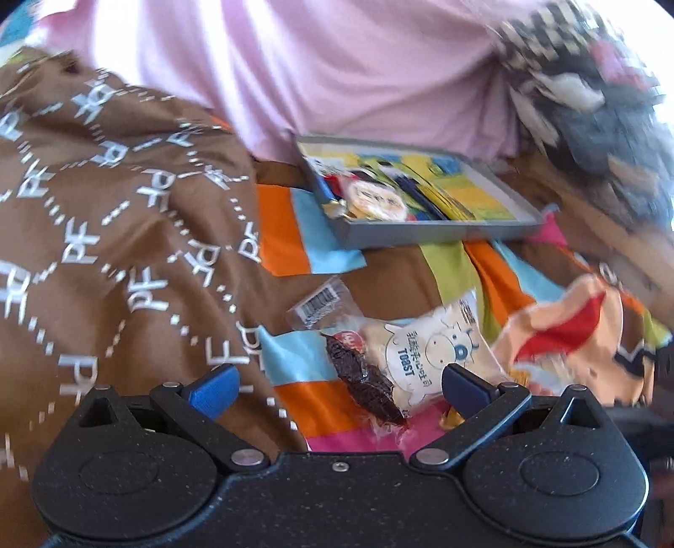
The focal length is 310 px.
distance from camera to the toast pack at <430, 358>, in millimetres? No need to be exact.
Maybe 241 mm.

I'm trying to tell which is farther from the camera, the brown patterned cloth at <105, 253> or the pink sheet at <316, 63>.
The farther one is the pink sheet.

The grey tray at <430, 234> is how far from the camera, in millimetres? No need to be exact.
Its depth is about 340 mm.

Can you tell how much farther the camera is from the spot at pixel <489, 118> than from the spot at pixel <122, 220>, in millimetres? No need to be exact.
Close to 391 mm.

Check which of the spot at pixel <236, 443> and the spot at pixel <429, 336> is farther from the camera.
Probably the spot at pixel <429, 336>.

I'm wondering how far the toast pack at <430, 358> is from the grey tray at <430, 234>. Answer in millimetres. No need to be exact.
roughly 156 mm

